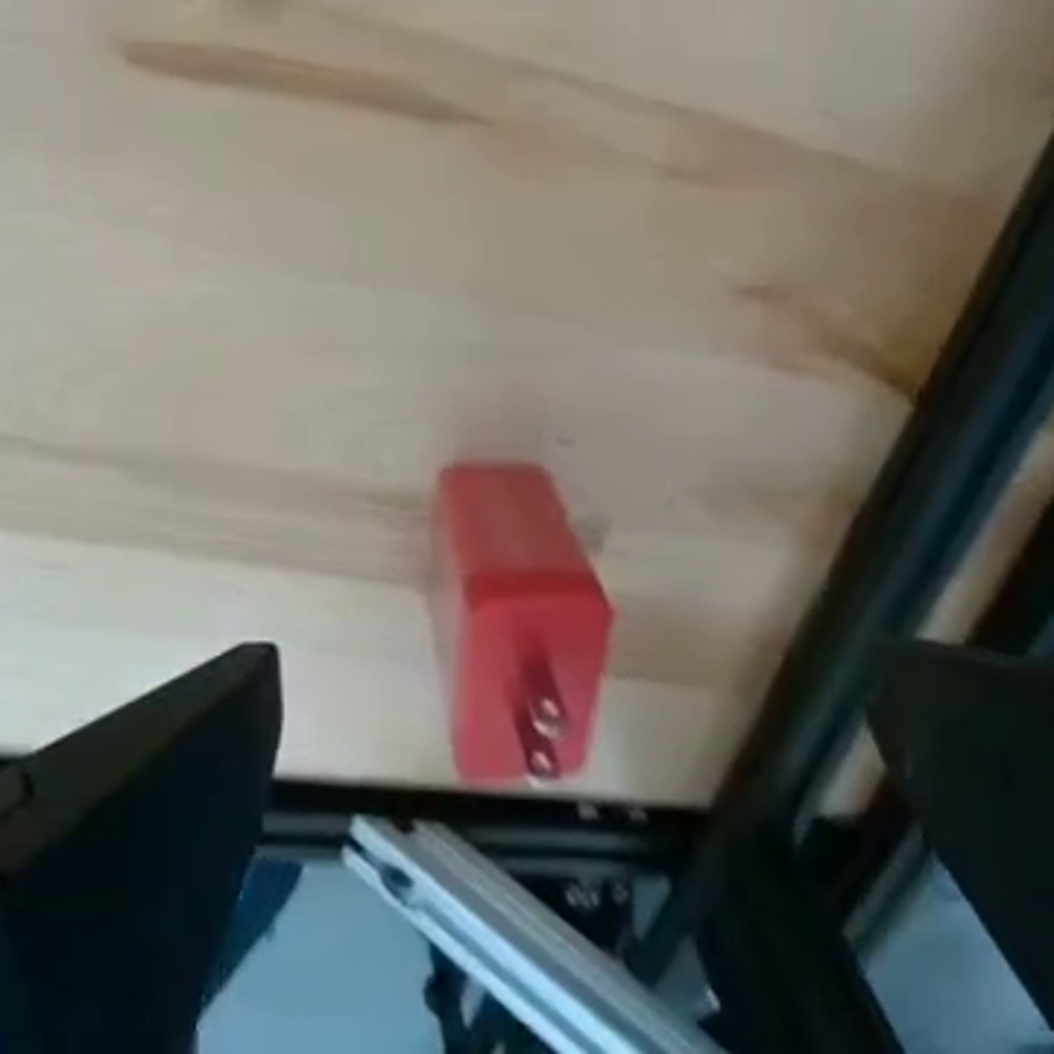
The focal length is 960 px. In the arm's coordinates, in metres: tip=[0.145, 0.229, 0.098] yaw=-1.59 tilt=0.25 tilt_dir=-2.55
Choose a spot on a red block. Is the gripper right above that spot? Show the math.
Red block: pixel (519, 622)
Where the gripper would land: (474, 334)
Error right in the image ≈ 0.002 m
Error up in the image ≈ -0.037 m
Image right, in the arm's axes = (cos(yaw), sin(yaw)) = (cos(-1.59), sin(-1.59)) = (-0.019, -1.000)
Image up, in the arm's axes = (-sin(yaw), cos(yaw)) = (1.000, -0.019)
Move = error right × image right + error up × image up = 0.002 × (-0.019, -1.000) + (-0.037) × (1.000, -0.019) = (-0.037, -0.001) m
Target = tip + move = (0.145, 0.229) + (-0.037, -0.001) = (0.108, 0.228) m
Length of the move = √((-0.037)² + (-0.001)²) = 0.037 m
Lined up (within 0.02 m)? 0.037 ≥ 0.02, so no
